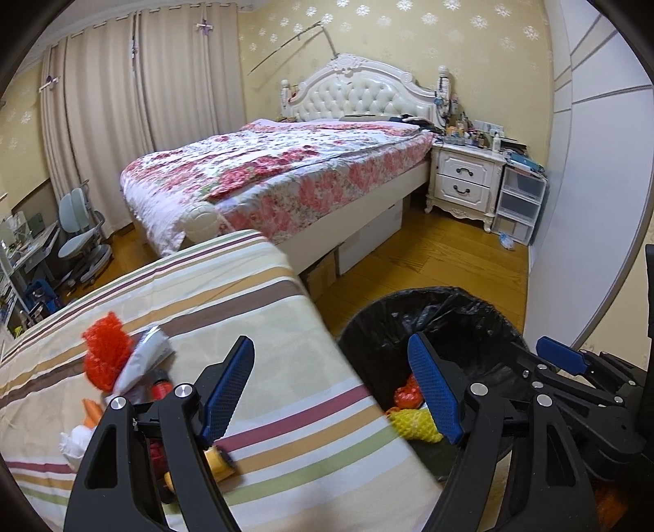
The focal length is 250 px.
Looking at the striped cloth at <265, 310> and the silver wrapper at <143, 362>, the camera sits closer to the silver wrapper.
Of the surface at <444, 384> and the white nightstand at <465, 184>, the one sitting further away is the white nightstand at <465, 184>.
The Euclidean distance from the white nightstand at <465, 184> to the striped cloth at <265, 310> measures 1691 millimetres.
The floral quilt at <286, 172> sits 731 millimetres from the camera.
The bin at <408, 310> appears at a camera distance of 353 millimetres.
